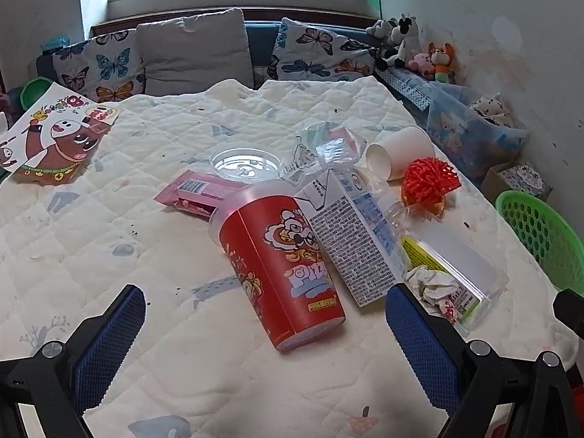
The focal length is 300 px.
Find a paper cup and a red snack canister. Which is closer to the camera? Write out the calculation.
Paper cup: at (396, 154), depth ≈ 35.4 cm
Red snack canister: at (284, 265), depth ≈ 20.1 cm
Depths: 20.1 < 35.4
Closer to the camera: red snack canister
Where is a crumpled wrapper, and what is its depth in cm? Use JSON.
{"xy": [434, 289], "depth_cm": 19.8}
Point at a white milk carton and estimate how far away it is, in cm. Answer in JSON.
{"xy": [354, 237], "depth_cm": 21.7}
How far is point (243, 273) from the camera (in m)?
0.218
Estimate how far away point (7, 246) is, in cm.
27.6
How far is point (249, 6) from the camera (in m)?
1.953
